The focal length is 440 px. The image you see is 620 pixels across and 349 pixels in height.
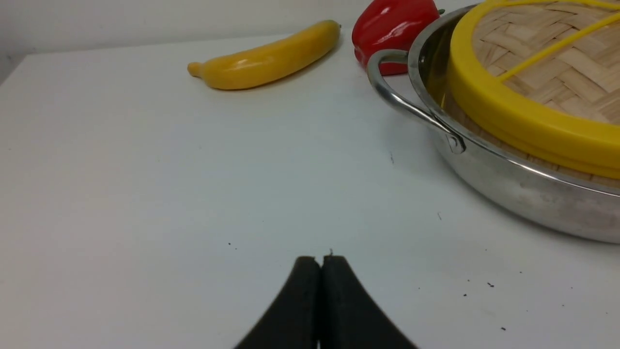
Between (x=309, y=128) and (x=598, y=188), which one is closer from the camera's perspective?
(x=598, y=188)

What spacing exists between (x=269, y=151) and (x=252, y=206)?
6.8cm

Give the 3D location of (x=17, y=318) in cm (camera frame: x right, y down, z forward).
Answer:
(-17.9, 8.4, 26.7)

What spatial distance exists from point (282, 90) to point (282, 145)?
99 millimetres

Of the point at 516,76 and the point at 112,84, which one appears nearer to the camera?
the point at 516,76

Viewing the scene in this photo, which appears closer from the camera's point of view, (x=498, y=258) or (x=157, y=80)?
(x=498, y=258)

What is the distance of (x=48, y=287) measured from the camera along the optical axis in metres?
0.28

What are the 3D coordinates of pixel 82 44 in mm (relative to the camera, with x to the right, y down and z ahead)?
(-300, -177, 576)

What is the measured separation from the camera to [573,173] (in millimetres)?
253

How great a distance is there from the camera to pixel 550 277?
26.7 centimetres

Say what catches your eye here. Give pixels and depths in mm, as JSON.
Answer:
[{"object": "pot", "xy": [509, 184], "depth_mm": 263}]

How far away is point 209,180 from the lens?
0.35 meters

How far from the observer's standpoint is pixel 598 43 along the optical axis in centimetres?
27.7

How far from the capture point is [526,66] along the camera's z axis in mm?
285

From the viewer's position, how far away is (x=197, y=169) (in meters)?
0.37

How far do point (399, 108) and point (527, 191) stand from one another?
0.306 ft

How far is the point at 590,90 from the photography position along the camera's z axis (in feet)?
0.85

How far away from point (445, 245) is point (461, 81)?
0.11 metres
